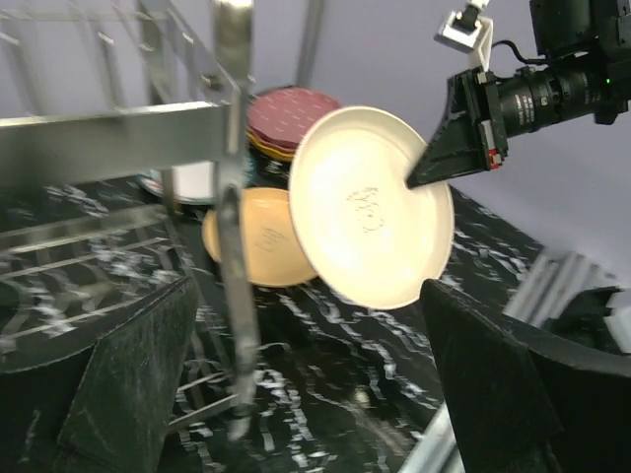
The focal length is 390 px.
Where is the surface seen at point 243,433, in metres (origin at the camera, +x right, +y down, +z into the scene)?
(-0.081, 0.211, 0.417)

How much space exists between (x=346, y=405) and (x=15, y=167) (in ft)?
1.370

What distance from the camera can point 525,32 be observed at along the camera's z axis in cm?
63.6

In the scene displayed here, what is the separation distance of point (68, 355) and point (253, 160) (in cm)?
69.1

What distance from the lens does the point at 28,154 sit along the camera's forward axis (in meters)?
0.141

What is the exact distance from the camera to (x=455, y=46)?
14.78 inches

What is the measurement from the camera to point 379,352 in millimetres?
517

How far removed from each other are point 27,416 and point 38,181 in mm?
122

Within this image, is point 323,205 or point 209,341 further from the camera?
point 209,341

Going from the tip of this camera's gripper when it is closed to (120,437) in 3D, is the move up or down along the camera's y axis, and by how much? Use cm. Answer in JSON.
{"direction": "down", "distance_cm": 2.6}

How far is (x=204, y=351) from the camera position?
0.471m

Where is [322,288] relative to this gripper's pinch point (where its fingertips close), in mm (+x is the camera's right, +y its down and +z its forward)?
(11, 52, 420)

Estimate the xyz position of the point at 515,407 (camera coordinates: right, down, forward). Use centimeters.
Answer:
(4.3, 3.6, 8.2)

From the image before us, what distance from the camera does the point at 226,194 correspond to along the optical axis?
26.4 cm

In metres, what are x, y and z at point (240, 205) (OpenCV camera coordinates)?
(-0.055, -0.025, 0.278)

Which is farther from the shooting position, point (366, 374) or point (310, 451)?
point (366, 374)

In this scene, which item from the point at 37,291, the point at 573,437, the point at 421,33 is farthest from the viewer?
the point at 421,33

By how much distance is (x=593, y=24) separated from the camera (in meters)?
0.330

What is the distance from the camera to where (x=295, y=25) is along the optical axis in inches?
34.18

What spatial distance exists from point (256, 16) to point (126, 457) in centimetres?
86.0

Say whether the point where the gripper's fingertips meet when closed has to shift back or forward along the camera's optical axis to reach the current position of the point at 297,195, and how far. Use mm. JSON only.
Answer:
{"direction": "forward", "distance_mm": 189}

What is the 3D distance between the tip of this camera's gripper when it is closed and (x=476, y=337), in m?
0.066

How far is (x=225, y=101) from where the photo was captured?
17.5 centimetres

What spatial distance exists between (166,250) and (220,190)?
1.115ft

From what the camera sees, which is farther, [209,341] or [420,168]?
[209,341]

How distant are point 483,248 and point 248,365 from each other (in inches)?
20.36

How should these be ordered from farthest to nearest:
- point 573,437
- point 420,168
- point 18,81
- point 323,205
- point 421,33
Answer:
1. point 421,33
2. point 18,81
3. point 420,168
4. point 323,205
5. point 573,437
